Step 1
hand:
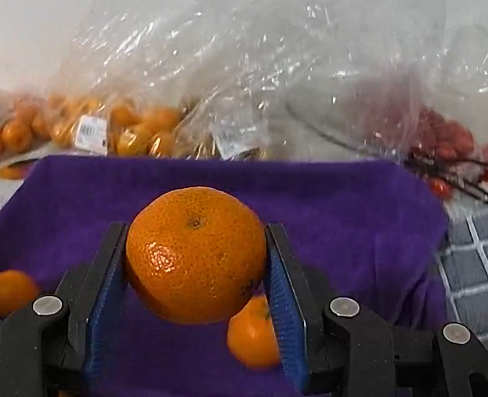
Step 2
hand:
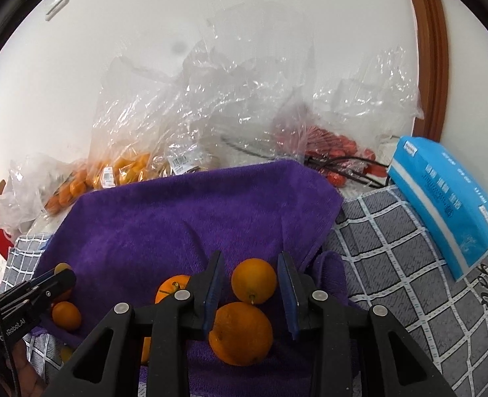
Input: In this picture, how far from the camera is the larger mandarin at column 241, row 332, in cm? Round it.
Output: ~9 centimetres
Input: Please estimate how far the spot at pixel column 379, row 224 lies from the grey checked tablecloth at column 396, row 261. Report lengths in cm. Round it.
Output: ~4 centimetres
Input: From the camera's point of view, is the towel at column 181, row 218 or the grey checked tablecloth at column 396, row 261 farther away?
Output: The towel
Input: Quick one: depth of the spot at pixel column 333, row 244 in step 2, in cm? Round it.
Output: ~17 centimetres
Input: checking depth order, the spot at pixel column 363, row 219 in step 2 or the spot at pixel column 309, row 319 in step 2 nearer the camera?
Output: The spot at pixel column 309, row 319 in step 2
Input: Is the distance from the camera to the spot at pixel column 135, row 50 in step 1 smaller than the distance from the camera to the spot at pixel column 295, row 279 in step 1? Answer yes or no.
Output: No
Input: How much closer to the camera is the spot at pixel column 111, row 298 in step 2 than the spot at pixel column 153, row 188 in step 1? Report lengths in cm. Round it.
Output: 18 centimetres
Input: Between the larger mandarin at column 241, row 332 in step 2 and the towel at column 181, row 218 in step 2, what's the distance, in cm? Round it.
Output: ~15 centimetres
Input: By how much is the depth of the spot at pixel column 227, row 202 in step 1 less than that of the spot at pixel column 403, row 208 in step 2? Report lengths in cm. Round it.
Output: 5 centimetres
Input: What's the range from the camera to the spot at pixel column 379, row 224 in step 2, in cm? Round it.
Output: ~17 centimetres
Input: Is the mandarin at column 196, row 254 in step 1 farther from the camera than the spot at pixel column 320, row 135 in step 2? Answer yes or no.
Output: No
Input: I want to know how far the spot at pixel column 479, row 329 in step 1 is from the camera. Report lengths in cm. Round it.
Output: ~22 centimetres
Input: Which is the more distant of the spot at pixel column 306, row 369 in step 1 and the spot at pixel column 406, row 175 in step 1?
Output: The spot at pixel column 406, row 175 in step 1
